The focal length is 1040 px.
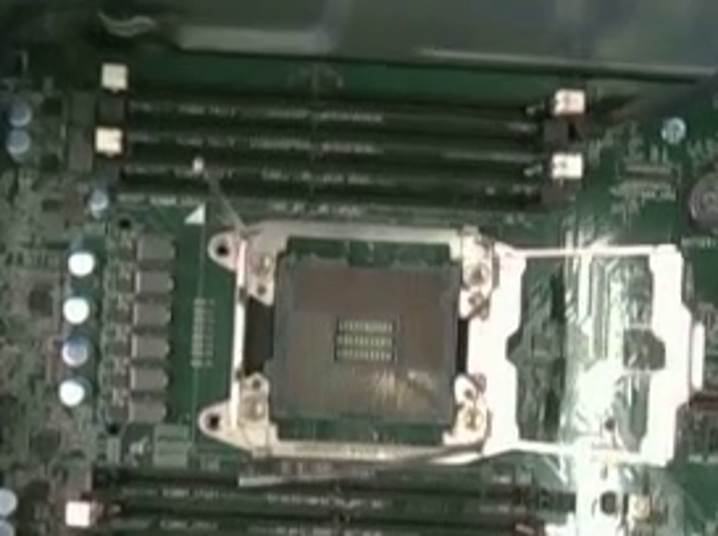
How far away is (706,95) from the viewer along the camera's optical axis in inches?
14.04

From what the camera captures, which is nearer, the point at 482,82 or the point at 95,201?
the point at 95,201

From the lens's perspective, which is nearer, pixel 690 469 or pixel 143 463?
pixel 143 463

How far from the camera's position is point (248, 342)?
1.088 ft

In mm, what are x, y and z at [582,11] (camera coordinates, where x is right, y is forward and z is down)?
(61, 299, -71)

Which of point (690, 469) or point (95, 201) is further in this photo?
point (690, 469)

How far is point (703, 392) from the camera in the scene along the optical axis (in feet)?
1.100

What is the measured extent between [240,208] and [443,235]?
0.066m

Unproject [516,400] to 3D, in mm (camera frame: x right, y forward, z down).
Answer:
(49, 329, 42)

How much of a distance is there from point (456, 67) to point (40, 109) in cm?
13.6

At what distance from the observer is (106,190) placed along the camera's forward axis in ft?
1.080

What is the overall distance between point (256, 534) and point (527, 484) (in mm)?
88

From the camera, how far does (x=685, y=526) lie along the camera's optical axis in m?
0.345

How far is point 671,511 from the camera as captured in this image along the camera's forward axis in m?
0.345

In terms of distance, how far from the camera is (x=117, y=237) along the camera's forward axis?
33.1cm

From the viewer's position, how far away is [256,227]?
33.6cm

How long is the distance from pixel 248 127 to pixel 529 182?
0.302 ft

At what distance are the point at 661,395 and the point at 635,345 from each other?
52 mm

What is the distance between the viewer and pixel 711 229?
0.350 metres

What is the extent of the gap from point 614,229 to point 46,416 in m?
0.194

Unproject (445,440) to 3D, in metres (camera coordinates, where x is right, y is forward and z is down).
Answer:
(0.027, 0.335, 0.055)
